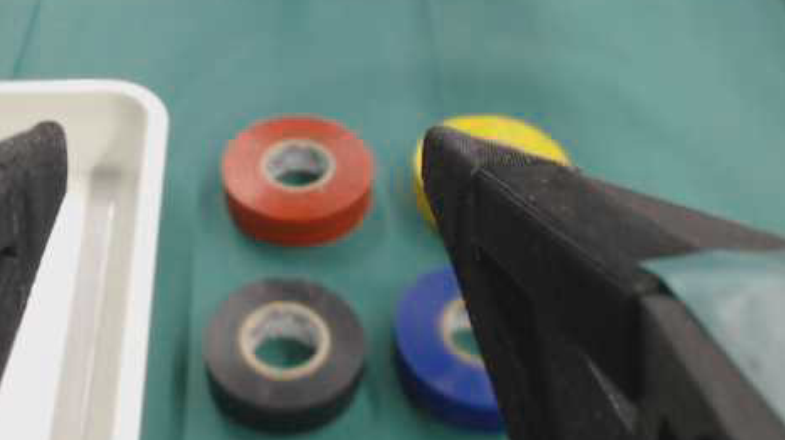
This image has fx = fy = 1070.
* **gripper opening for the black tape at pixel (273, 398):** 65 mm
* **nearer the camera, the green cloth at pixel (619, 20) or the black tape at pixel (273, 398):** The black tape
* **the blue roll at pixel (441, 363) z distance from camera:** 433 mm
